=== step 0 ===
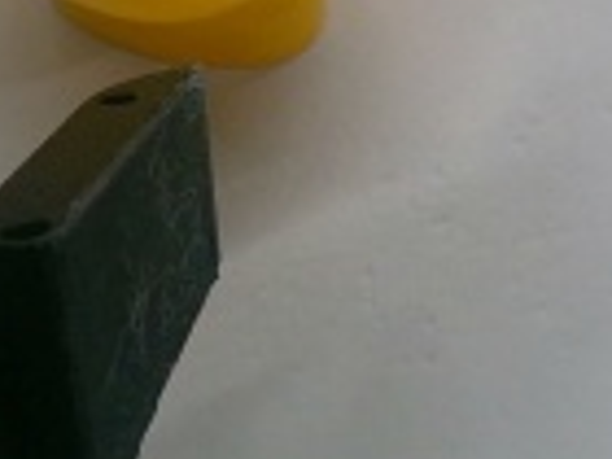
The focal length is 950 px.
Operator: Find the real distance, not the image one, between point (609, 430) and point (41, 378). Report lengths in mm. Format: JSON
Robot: {"result_mm": 101}
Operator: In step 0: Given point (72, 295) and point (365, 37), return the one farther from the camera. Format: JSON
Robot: {"result": "point (365, 37)"}
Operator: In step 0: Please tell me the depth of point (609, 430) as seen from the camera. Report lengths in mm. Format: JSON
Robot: {"result_mm": 151}
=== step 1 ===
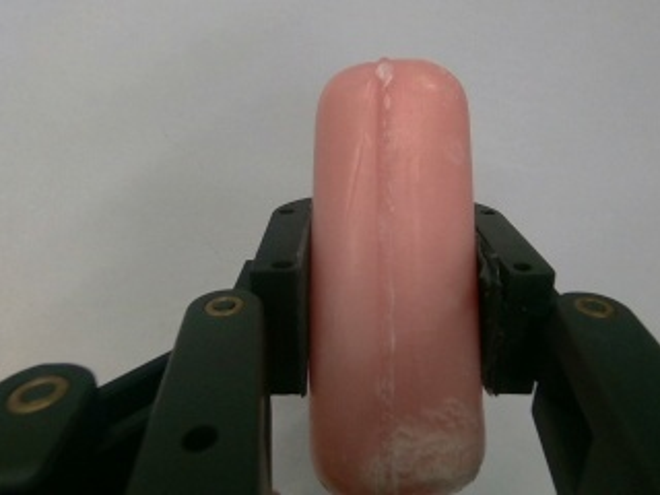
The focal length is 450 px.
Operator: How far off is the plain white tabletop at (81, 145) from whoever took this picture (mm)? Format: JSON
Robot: {"result_mm": 174}
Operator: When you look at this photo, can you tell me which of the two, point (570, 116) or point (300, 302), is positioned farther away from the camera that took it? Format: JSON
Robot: {"result": "point (570, 116)"}
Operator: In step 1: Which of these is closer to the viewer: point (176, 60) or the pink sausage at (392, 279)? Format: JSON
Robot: {"result": "pink sausage at (392, 279)"}
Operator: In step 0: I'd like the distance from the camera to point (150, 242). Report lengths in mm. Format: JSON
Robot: {"result_mm": 95}
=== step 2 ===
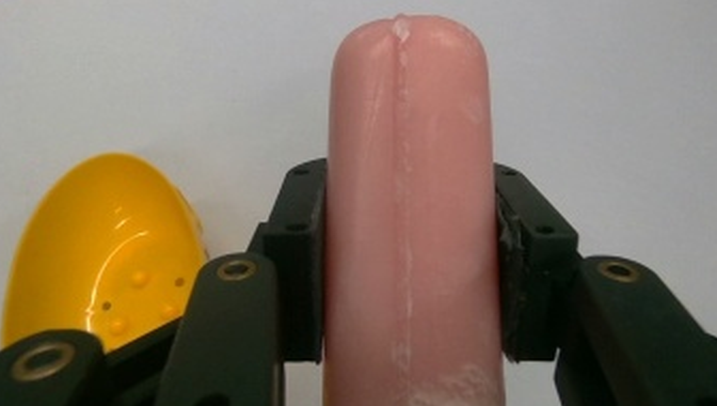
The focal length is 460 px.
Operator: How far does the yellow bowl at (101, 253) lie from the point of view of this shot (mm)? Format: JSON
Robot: {"result_mm": 206}
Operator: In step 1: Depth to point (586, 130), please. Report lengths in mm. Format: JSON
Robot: {"result_mm": 181}
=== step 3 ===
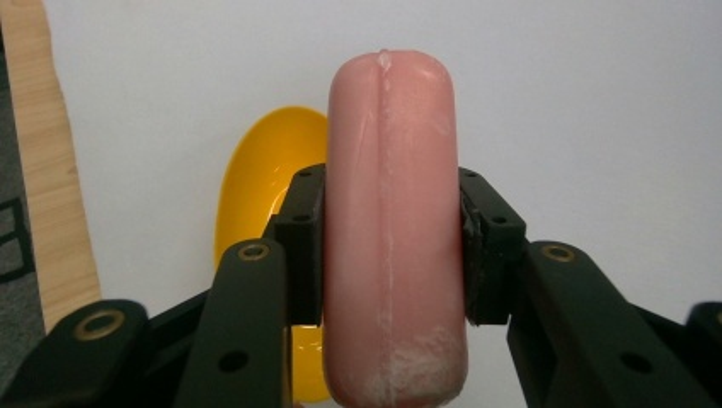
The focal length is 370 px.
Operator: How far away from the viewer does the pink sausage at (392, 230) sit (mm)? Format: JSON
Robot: {"result_mm": 71}
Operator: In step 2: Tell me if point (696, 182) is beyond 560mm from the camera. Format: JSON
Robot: {"result": false}
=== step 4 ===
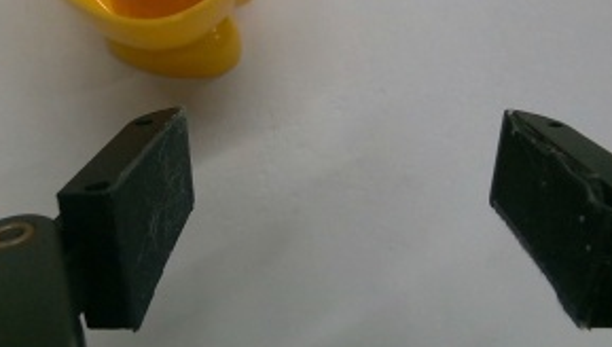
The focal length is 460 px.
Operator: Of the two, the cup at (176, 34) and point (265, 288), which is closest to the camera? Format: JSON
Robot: {"result": "cup at (176, 34)"}
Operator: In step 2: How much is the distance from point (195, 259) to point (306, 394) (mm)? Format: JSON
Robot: {"result_mm": 79}
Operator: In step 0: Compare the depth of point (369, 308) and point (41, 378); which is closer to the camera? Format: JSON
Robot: {"result": "point (41, 378)"}
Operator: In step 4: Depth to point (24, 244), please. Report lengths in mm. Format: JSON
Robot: {"result_mm": 71}
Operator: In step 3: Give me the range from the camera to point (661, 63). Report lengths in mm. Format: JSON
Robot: {"result_mm": 272}
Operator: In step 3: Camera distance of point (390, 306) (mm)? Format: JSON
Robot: {"result_mm": 68}
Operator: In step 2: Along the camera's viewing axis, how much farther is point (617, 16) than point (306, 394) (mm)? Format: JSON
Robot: {"result_mm": 101}
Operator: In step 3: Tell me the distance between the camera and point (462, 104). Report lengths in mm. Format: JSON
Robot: {"result_mm": 252}
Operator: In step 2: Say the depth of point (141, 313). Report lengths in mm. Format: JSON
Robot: {"result_mm": 203}
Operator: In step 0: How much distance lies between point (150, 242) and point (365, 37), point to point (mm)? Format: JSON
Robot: {"result_mm": 96}
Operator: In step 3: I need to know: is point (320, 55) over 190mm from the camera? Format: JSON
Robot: {"result": true}
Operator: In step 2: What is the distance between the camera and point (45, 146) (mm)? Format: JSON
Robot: {"result_mm": 264}
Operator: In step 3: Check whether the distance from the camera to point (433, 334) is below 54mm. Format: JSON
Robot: {"result": false}
